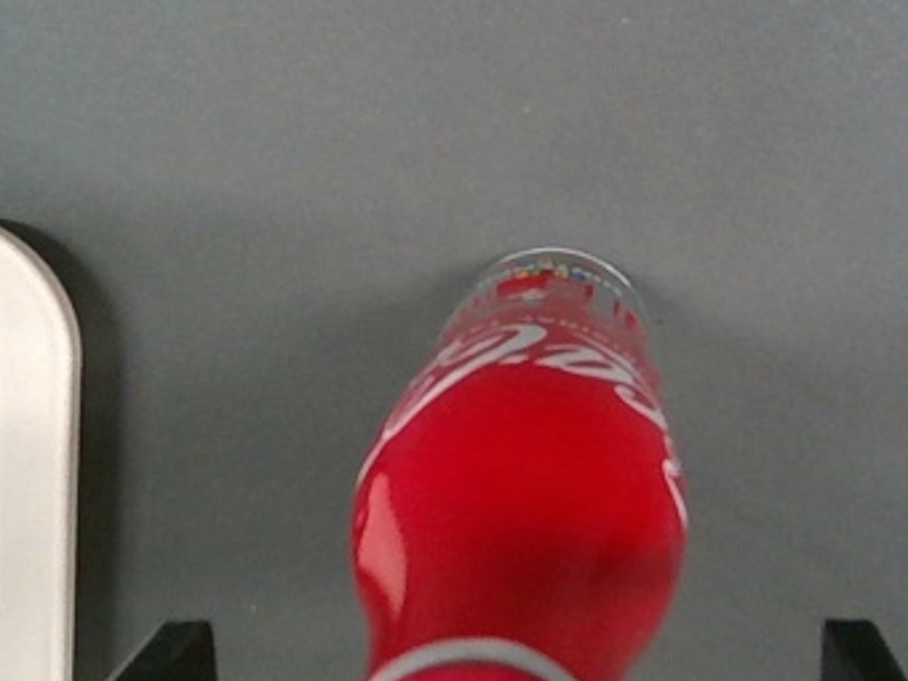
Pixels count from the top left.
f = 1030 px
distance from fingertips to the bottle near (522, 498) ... 36 mm
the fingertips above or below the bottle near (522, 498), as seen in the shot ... below
